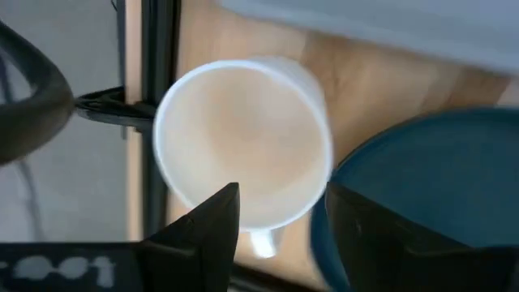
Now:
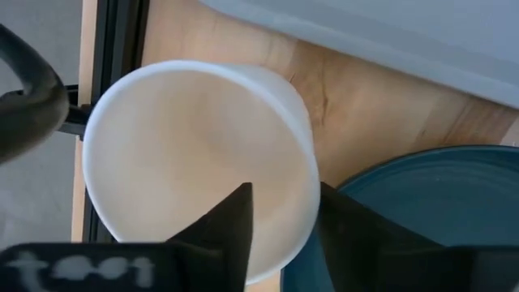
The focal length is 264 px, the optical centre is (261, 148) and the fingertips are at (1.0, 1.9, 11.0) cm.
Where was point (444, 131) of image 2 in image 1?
[445, 96]
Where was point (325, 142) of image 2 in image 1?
[338, 115]
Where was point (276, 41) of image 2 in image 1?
[289, 34]
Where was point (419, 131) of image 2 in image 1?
[422, 98]
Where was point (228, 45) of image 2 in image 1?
[249, 41]
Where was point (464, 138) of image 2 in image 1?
[463, 101]
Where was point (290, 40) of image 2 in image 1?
[302, 31]
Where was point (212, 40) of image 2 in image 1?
[235, 38]
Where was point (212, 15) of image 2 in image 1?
[232, 17]
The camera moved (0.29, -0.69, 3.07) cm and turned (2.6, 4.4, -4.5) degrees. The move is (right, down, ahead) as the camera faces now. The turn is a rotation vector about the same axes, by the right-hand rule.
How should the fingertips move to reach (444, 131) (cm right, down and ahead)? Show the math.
Match in image 1: (445, 96)
Lens distortion: small
Without the rotation = (445, 96) rotated by (-2.6, -4.4, 4.5) degrees = (418, 124)
Disparity in x = 418 - 444 = -26 px
Pixels from centre = 418 - 261 = 157 px
Depth = (focal length * move right - pixels from centre * move ahead) / disparity = (264 * 0.29 - 157 * 3.07) / (-26) = (76.56 - 481.99) / (-26) = -405.43 / (-26) = 15.6 cm
Right of the camera: about 11.0 cm
Down from the camera: about -1.0 cm
From the fingertips = (right, down, depth) - fingertips = (11.0, -1.0, 15.6) - (1.0, 1.9, 11.0) = (10.0, -2.9, 4.6) cm
Between the fingers? no
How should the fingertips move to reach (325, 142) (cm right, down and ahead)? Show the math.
Match in image 1: (338, 115)
Lens distortion: small
Without the rotation = (338, 115) rotated by (-2.6, -4.4, 4.5) degrees = (318, 133)
Disparity in y = 133 - 142 = -9 px, too small to triangulate
Estimated depth: about 16.9 cm
Right of the camera = (x - centre x) * depth / focal length = (325 - 261) * 16.9 / 264 = 4.1 cm
Down from the camera = (y - centre y) * depth / focal length = (142 - 148) * 16.9 / 264 = -0.4 cm
From the fingertips = (right, down, depth) - fingertips = (4.1, -0.4, 16.9) - (1.0, 1.9, 11.0) = (3.1, -2.3, 5.9) cm
Between the fingers? no
